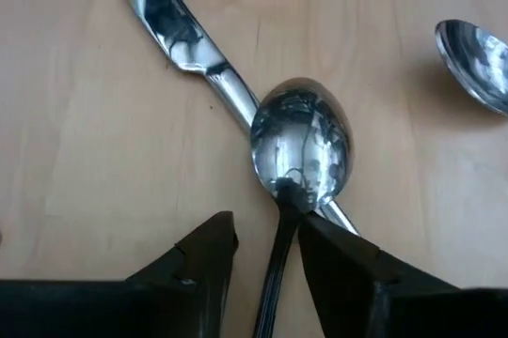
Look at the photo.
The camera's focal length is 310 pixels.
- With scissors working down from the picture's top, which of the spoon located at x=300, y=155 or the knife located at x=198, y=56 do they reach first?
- the knife
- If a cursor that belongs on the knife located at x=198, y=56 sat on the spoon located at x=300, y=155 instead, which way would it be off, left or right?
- right
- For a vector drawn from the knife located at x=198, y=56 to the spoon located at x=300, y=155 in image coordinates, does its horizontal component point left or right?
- right
